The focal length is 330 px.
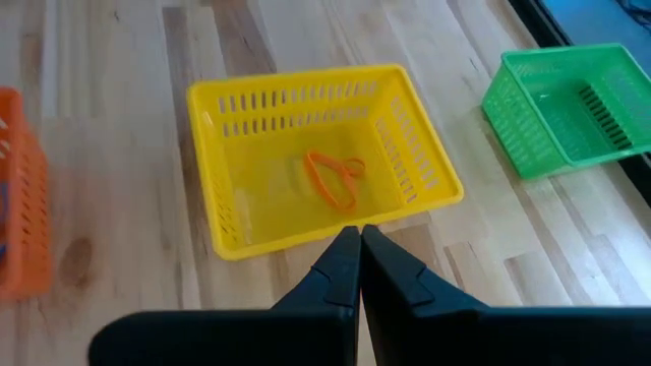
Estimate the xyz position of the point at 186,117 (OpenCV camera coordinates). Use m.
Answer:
(-0.112, -0.051, 0.254)

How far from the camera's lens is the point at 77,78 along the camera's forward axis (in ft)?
0.816

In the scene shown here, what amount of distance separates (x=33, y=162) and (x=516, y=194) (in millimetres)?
348

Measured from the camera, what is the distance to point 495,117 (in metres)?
0.306

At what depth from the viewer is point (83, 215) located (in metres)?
0.209

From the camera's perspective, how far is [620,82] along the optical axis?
1.046 feet

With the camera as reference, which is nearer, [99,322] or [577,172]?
[99,322]

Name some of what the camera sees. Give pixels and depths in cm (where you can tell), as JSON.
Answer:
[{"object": "yellow basket", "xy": [315, 154], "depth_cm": 25.7}, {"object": "orange rubber band", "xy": [335, 175]}]

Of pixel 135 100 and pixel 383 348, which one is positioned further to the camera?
pixel 135 100

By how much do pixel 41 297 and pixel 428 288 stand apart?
0.741 feet

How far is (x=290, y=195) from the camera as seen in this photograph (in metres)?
0.242

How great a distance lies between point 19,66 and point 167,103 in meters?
0.107

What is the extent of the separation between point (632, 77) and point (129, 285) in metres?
0.453

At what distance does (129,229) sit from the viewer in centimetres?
21.2

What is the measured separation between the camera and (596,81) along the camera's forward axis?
33.6 centimetres

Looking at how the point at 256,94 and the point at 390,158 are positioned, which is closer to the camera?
the point at 256,94

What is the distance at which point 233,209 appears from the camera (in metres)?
0.228

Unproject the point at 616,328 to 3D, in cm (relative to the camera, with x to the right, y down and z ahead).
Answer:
(3.0, 1.5, 3.5)
